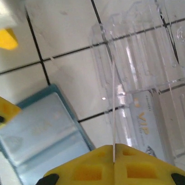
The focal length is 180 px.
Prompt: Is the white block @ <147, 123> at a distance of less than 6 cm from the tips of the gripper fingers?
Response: no

